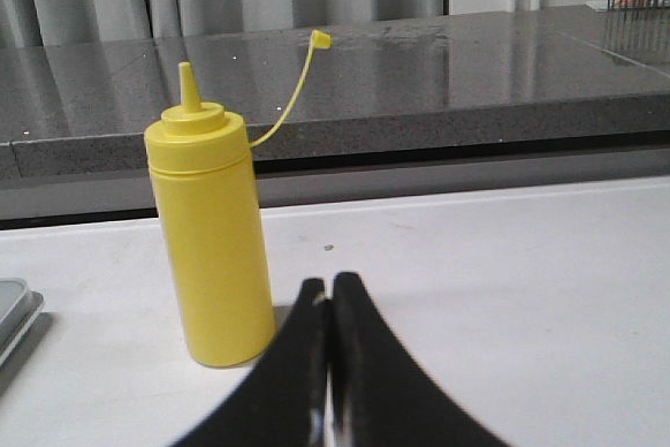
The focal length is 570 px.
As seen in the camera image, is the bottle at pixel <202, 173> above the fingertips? Yes.
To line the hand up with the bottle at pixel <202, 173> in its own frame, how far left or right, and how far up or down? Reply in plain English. You'd move 7.9 centimeters left and 5.0 centimeters down.
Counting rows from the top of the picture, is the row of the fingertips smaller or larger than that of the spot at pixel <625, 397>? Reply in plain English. The row number is smaller for the fingertips.
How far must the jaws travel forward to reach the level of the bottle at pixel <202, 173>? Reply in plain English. 20.6 centimeters.
